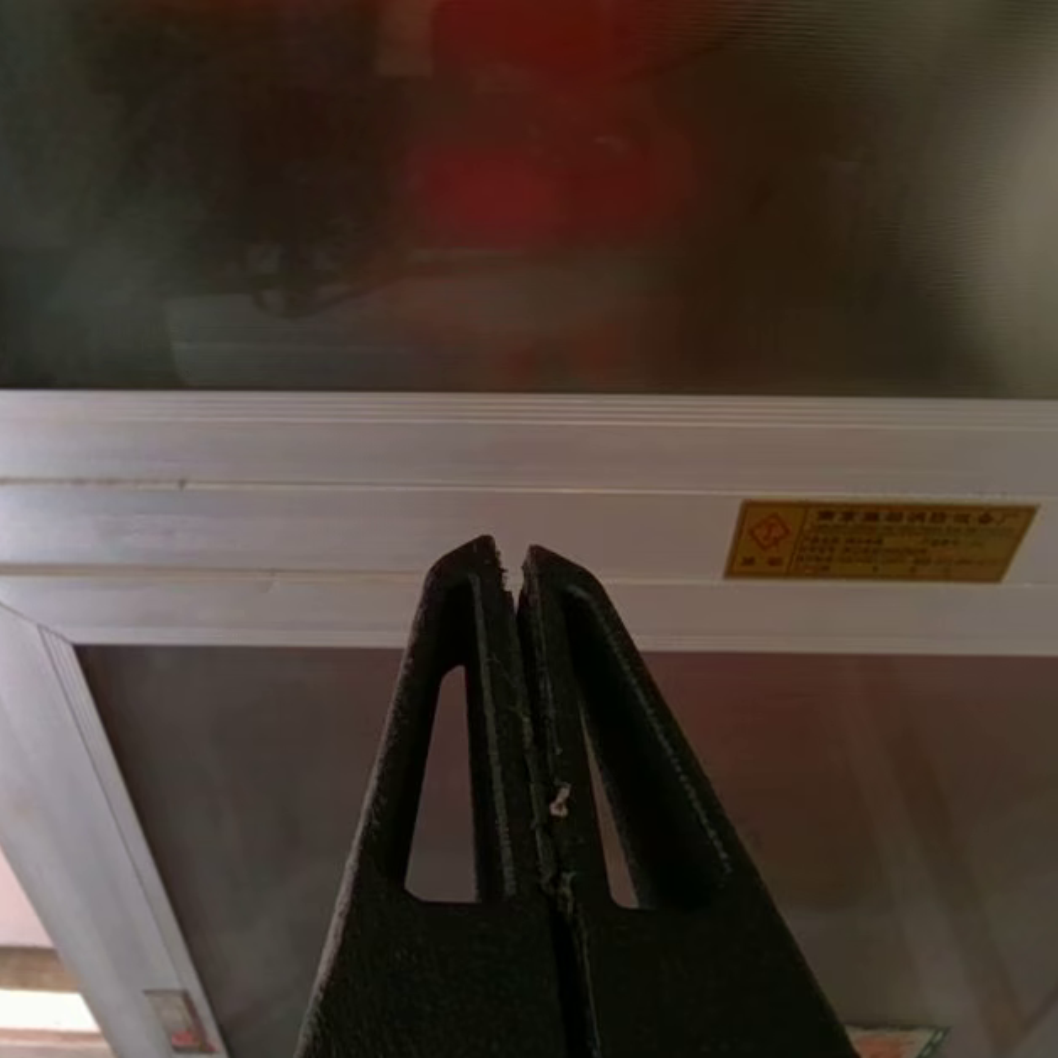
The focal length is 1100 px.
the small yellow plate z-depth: 35 cm
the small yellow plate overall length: 9 cm
